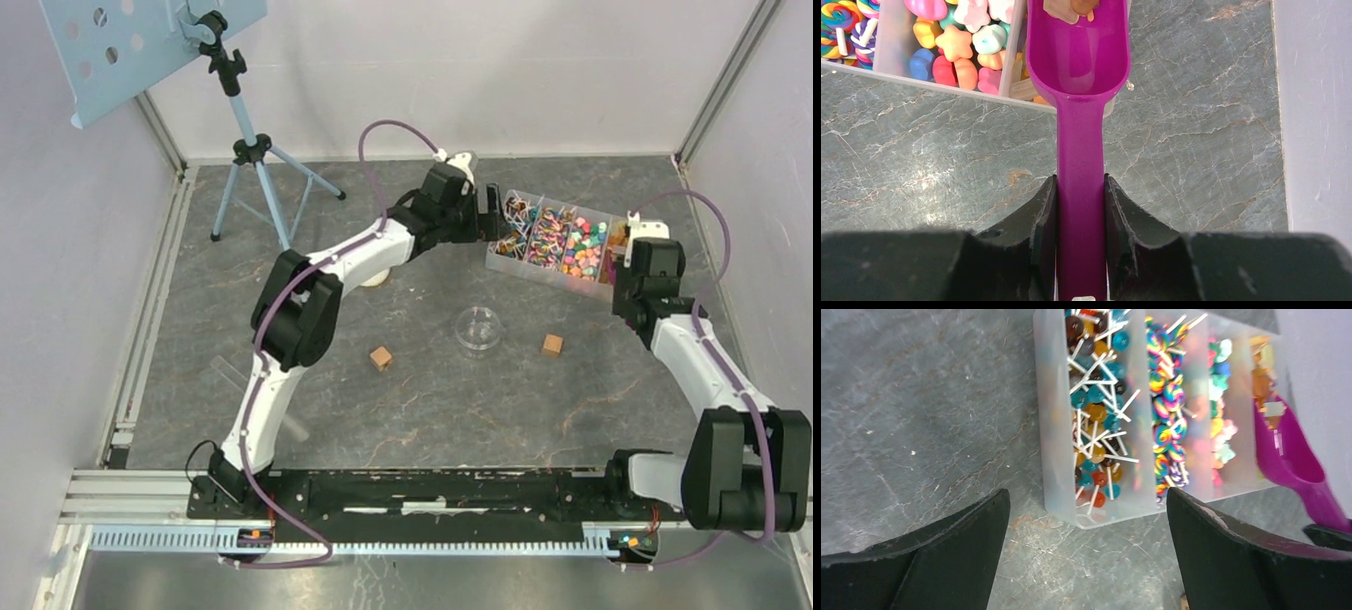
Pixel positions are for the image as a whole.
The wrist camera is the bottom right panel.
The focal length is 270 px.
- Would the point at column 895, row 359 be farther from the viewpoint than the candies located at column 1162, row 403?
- No
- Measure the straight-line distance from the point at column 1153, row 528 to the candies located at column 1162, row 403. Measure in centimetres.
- Approximately 13.0 centimetres
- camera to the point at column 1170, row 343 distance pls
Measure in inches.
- Approximately 9.6 inches
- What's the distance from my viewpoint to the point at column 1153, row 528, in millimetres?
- Approximately 284 millimetres
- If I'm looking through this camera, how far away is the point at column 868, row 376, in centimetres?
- Approximately 16.7 centimetres
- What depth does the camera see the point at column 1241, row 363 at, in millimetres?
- Approximately 289 millimetres
